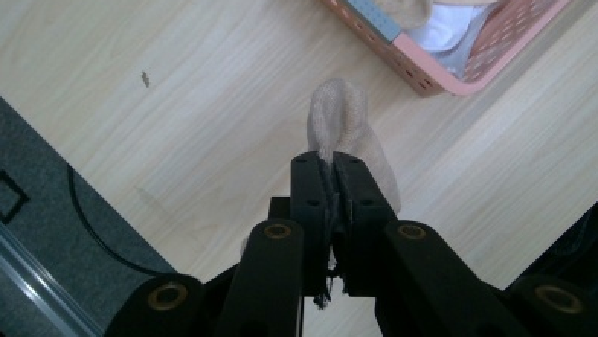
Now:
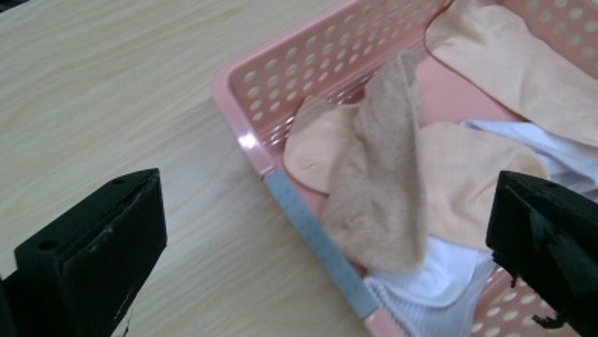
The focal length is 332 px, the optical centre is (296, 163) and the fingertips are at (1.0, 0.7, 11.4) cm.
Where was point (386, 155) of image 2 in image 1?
out of view
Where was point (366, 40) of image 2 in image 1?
out of view
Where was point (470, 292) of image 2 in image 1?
[468, 39]
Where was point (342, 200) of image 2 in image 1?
out of view
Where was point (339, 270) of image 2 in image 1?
[373, 12]
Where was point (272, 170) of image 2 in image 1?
out of view
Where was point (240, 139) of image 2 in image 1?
out of view
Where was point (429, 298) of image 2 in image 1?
[438, 46]
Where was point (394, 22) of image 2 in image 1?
out of view
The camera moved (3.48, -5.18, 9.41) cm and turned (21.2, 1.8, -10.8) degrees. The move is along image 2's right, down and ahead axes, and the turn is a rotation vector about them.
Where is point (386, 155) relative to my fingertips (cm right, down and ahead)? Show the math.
In image 1: out of view, so can't triangulate
Depth by eye ≈ 21.7 cm
Right of the camera = (x − centre x) × depth / focal length = (386 − 296) × 21.7 / 332 = 5.9 cm
Down from the camera = (y − centre y) × depth / focal length = (155 − 163) × 21.7 / 332 = -0.5 cm
Offset = (right, down, depth) − fingertips = (5.9, -0.5, 21.7) − (1.0, 0.7, 11.4) = (4.9, -1.2, 10.3) cm
If I closed now, would that point be between the fingertips? no
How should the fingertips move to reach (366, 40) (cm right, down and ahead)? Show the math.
In image 1: out of view, so can't triangulate
Depth by eye ≈ 24.8 cm
Right of the camera = (x − centre x) × depth / focal length = (366 − 296) × 24.8 / 332 = 5.2 cm
Down from the camera = (y − centre y) × depth / focal length = (40 − 163) × 24.8 / 332 = -9.2 cm
Offset = (right, down, depth) − fingertips = (5.2, -9.2, 24.8) − (1.0, 0.7, 11.4) = (4.2, -9.9, 13.4) cm
If I closed now, would that point be between the fingertips? no
